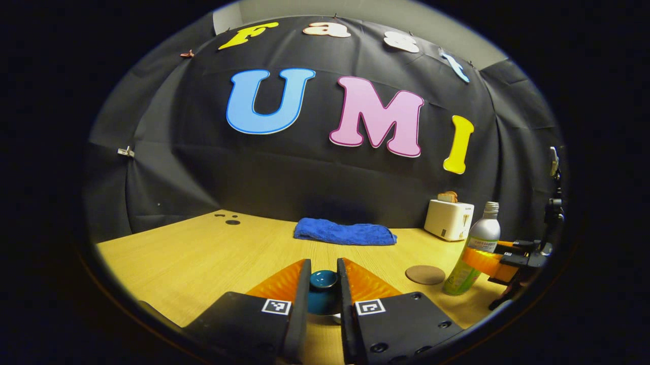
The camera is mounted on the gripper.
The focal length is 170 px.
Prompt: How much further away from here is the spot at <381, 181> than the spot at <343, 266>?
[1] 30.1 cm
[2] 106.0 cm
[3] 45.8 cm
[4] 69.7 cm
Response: [3]

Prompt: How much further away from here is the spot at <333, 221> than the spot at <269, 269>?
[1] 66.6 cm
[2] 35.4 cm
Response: [2]

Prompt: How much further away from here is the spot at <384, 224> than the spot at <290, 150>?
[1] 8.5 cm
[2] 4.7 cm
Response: [1]

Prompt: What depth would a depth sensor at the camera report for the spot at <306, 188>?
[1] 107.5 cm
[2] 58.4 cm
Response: [2]

